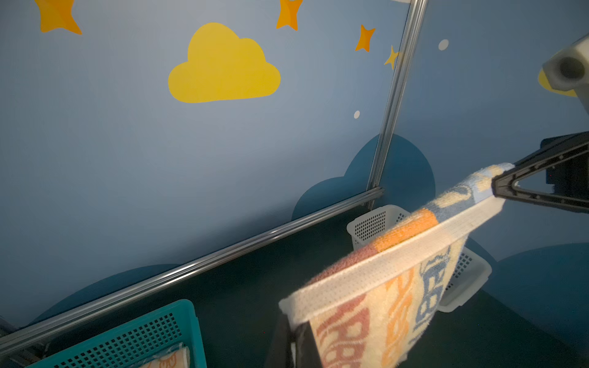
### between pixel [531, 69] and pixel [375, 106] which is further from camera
pixel [375, 106]

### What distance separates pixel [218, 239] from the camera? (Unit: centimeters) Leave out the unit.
67.0

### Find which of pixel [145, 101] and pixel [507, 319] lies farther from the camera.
pixel [507, 319]

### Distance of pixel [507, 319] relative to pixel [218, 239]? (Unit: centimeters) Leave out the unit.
84.9

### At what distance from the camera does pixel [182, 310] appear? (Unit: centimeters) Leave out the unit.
47.9

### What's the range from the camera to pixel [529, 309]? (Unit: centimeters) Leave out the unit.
54.6

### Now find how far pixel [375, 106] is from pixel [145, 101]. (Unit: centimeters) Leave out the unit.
67.5

